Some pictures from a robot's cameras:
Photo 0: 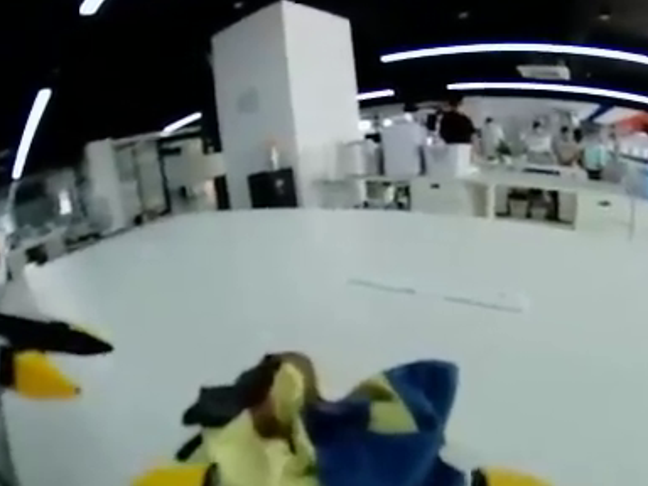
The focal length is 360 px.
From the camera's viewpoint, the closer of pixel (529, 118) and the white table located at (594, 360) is the white table located at (594, 360).
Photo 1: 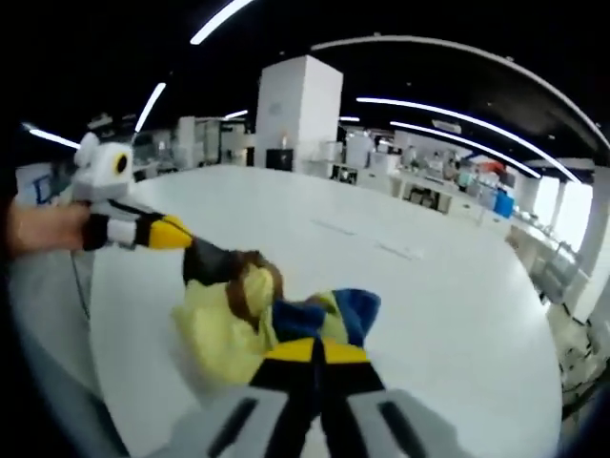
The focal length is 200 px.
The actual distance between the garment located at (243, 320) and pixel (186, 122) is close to 619 cm.
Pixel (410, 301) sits 29 cm from the camera.
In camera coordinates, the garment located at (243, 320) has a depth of 16 cm.
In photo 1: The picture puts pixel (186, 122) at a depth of 394 cm.
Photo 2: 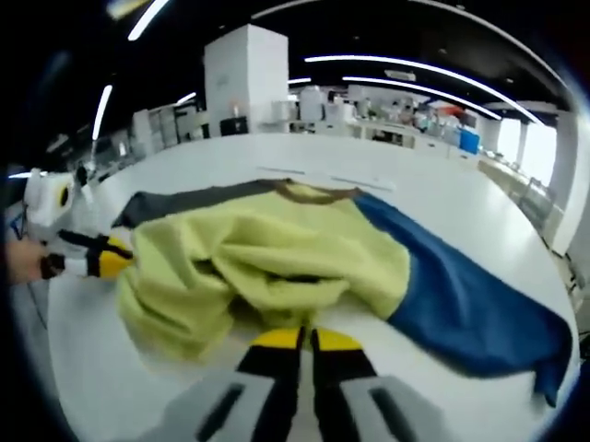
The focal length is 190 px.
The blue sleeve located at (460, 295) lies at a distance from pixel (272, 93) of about 335 cm.
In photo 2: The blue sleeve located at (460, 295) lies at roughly 13 cm from the camera.
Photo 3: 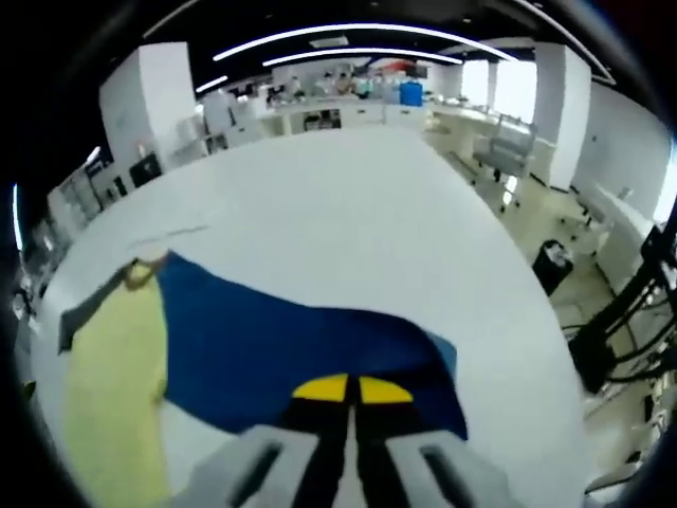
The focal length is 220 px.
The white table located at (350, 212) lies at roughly 30 cm from the camera.
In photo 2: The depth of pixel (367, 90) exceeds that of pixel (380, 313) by 407 cm.
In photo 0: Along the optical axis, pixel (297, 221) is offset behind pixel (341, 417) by 96 cm.
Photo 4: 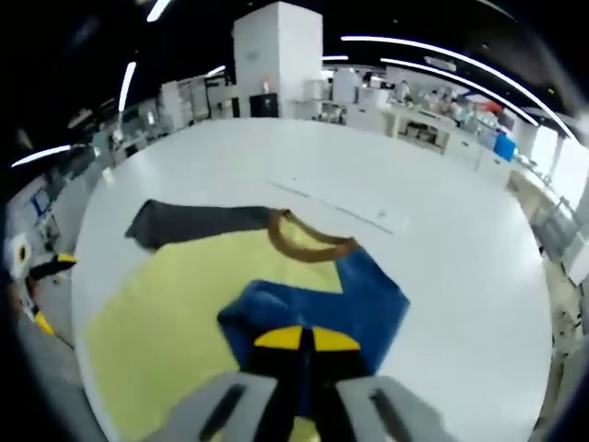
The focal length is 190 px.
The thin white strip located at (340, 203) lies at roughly 34 cm from the camera.
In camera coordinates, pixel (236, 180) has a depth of 42 cm.
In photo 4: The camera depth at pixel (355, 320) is 18 cm.
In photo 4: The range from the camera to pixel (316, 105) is 243 cm.
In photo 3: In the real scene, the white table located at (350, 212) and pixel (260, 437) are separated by 28 cm, point to point.
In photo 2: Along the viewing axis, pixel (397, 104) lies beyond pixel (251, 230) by 381 cm.
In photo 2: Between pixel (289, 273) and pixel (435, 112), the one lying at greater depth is pixel (435, 112).
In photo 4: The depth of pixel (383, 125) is 188 cm.
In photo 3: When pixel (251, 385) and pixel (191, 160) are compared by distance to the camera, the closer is pixel (251, 385).
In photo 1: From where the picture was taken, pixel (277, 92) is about 252 cm away.
